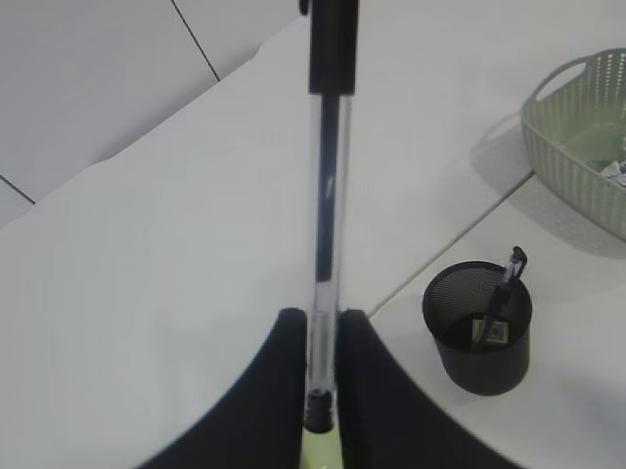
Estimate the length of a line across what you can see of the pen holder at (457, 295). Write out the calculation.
Real size ≈ 12.3 cm
Edges: (477, 261), (477, 394)
Apparent size = 394 - 261 = 133 px
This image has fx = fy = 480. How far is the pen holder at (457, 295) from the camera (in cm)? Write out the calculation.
Depth = focal length · real size / apparent size = 480 · 12.3 / 133 = 44.4 cm
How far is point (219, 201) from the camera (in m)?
0.709
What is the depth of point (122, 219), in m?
0.756
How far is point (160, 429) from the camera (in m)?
0.525
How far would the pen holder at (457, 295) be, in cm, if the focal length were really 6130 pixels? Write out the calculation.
Depth = focal length · real size / apparent size = 6130 · 12.3 / 133 = 566.9 cm
